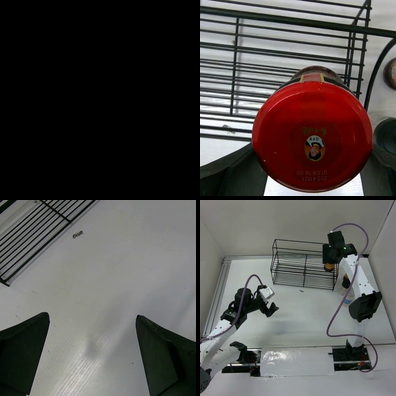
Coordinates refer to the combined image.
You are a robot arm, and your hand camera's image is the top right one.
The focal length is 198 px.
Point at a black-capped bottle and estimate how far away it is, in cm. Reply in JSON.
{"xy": [395, 138], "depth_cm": 29.7}
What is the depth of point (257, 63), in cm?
37.9
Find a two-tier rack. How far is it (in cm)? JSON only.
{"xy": [258, 44], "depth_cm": 37.5}
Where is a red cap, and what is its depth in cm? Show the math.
Pixel: (312, 120)
Endpoints: (275, 91), (349, 180)
Size in the image = sqrt((349 - 275)^2 + (180 - 91)^2) = 116 px
True size ≈ 6.5 cm
Depth = focal length * true size / size in the image = 198 * 6.5 / 116 = 11.1 cm
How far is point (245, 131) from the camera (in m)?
0.393
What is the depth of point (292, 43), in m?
0.379
